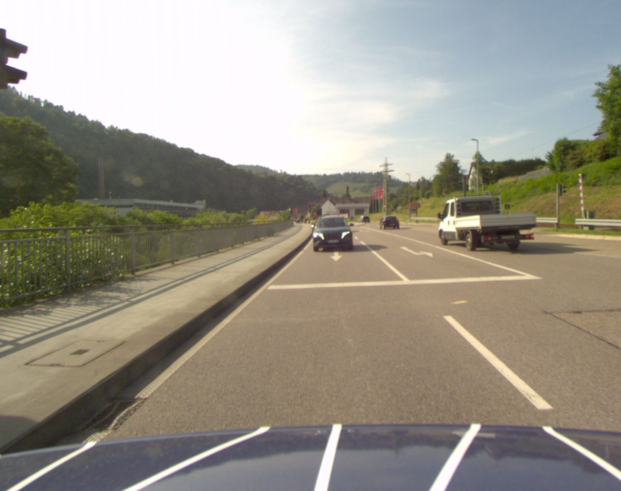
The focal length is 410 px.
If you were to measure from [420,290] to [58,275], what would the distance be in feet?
23.1

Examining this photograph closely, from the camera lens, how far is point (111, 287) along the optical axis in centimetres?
944

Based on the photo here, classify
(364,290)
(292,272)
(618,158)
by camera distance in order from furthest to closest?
1. (618,158)
2. (292,272)
3. (364,290)

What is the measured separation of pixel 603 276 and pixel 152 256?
11.5m

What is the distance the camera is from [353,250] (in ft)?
65.5

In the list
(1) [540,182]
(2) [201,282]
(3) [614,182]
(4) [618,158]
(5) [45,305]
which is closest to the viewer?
(5) [45,305]

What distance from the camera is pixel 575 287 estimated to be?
8.23 m

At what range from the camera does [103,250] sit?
1015 centimetres

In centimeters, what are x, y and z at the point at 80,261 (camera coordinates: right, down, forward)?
(-462, 29, 872)

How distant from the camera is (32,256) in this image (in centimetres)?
740

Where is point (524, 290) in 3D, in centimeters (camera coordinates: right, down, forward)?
(452, 93, 839)

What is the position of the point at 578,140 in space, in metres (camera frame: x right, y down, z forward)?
(37.46, -14.52, 53.60)

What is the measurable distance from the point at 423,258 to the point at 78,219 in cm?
6172

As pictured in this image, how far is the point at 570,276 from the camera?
31.8ft

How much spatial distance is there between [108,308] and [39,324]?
3.54 feet

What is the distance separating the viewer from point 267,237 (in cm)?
3023

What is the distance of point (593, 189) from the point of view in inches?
1551

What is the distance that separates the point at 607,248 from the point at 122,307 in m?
16.3

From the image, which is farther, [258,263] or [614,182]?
[614,182]

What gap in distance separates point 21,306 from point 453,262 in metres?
11.4

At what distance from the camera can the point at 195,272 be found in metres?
11.9

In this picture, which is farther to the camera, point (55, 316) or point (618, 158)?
point (618, 158)

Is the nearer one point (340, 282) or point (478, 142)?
point (340, 282)
